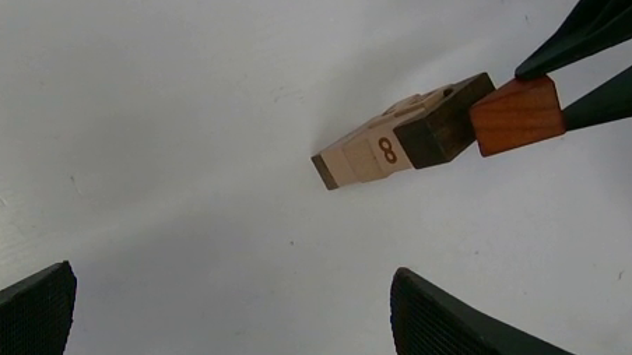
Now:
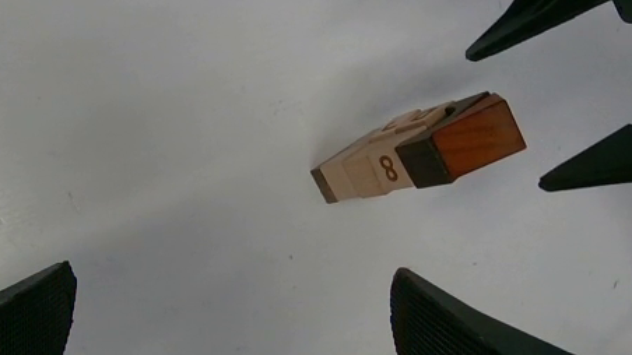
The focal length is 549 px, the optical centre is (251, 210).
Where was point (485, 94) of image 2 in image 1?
[483, 75]
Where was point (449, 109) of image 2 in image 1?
[447, 91]
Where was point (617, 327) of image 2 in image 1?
[623, 319]
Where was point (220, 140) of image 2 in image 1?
[221, 126]
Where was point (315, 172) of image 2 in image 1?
[315, 159]
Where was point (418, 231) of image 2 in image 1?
[420, 219]
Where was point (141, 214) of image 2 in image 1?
[143, 198]
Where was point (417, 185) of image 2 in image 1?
[416, 166]
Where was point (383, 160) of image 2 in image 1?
[382, 142]
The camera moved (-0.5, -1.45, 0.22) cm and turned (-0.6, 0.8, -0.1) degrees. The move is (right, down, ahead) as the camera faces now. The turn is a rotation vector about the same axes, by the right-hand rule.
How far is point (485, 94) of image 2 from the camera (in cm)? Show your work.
Match in image 1: (483, 75)
Lens distortion: small
With the camera's turn undone = (483, 75) rotated by (0.6, -0.8, 0.1) degrees = (475, 70)
Parallax in y = 70 - 94 = -24 px
Pixels from centre = 70 - 210 = -140 px
Depth = (focal length * move down - pixels from centre * move ahead) / parallax = (549 * (-1.45) - (-140) * 0.22) / (-24) = (-796.05 - (-30.8)) / (-24) = -765.25 / (-24) = 31.9 cm
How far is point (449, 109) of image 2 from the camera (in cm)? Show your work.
Match in image 1: (447, 91)
Lens distortion: small
With the camera's turn undone = (447, 91) rotated by (0.6, -0.8, 0.1) degrees = (439, 86)
Parallax in y = 86 - 109 = -23 px
Pixels from centre = 86 - 210 = -124 px
Depth = (focal length * move down - pixels from centre * move ahead) / parallax = (549 * (-1.45) - (-124) * 0.22) / (-23) = (-796.05 - (-27.28)) / (-23) = -768.77 / (-23) = 33.4 cm
